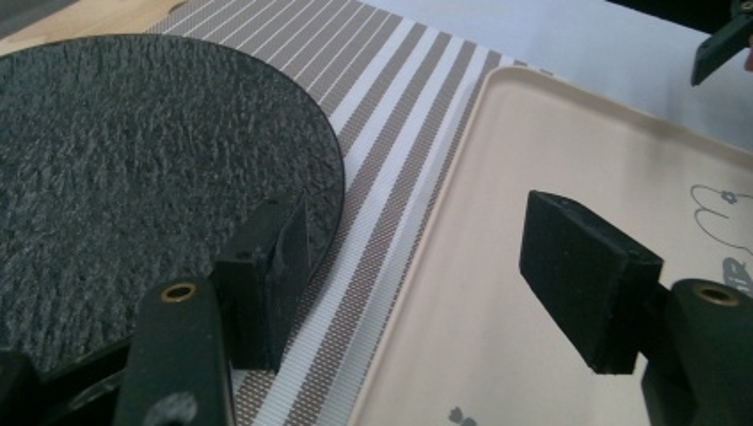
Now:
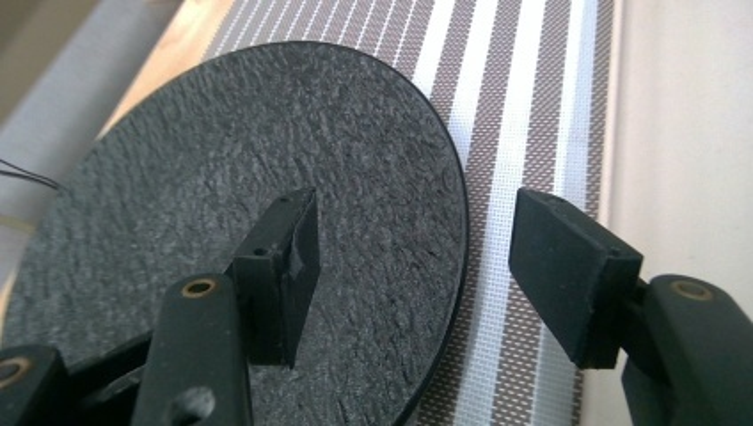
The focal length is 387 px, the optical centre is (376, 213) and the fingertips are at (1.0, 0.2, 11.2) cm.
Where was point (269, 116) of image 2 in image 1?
[205, 100]
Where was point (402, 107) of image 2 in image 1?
[316, 134]
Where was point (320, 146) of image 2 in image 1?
[242, 139]
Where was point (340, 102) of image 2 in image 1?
[270, 113]
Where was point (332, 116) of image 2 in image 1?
[260, 121]
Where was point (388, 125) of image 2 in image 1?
[302, 143]
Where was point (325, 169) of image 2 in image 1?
[241, 157]
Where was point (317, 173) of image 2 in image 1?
[233, 158]
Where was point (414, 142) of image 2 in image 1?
[317, 161]
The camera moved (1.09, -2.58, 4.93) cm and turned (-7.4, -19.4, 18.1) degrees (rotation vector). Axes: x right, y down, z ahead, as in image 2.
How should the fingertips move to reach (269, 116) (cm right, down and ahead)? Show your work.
In image 1: (205, 100)
Lens distortion: small
Corrected for the turn = (205, 100) rotated by (7.4, 19.4, -18.1) degrees = (309, 94)
Disparity in x = 309 - 269 = 40 px
Pixels from centre = 309 - 376 = -67 px
Depth = (focal length × move right - pixels from centre × move ahead) / disparity = (387 × 1.09 - (-67) × 4.93) / 40 = (421.83 - (-330.31)) / 40 = 752.14 / 40 = 18.8 cm
Right of the camera = (x - centre x) × depth / focal length = (269 - 376) × 18.8 / 387 = -5.2 cm
Down from the camera = (y - centre y) × depth / focal length = (116 - 213) × 18.8 / 387 = -4.7 cm
Offset = (right, down, depth) - fingertips = (-5.2, -4.7, 18.8) - (1.0, 0.2, 11.2) = (-6.2, -4.9, 7.6) cm
Is that point where the fingertips would close? no
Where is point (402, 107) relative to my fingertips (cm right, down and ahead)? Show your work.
In image 1: (316, 134)
Lens distortion: small
Corrected for the turn = (316, 134) rotated by (7.4, 19.4, -18.1) degrees = (416, 84)
Disparity in y = 84 - 107 = -23 px
Pixels from centre = 84 - 213 = -129 px
Depth = (focal length × move down - pixels from centre × move ahead) / disparity = (387 × (-2.58) - (-129) × 4.93) / (-23) = (-998.46 - (-635.97)) / (-23) = -362.49 / (-23) = 15.8 cm
Right of the camera = (x - centre x) × depth / focal length = (402 - 376) × 15.8 / 387 = 1.1 cm
Down from the camera = (y - centre y) × depth / focal length = (107 - 213) × 15.8 / 387 = -4.3 cm
Offset = (right, down, depth) - fingertips = (1.1, -4.3, 15.8) - (1.0, 0.2, 11.2) = (0.1, -4.5, 4.6) cm
Is that point where the fingertips would close? no
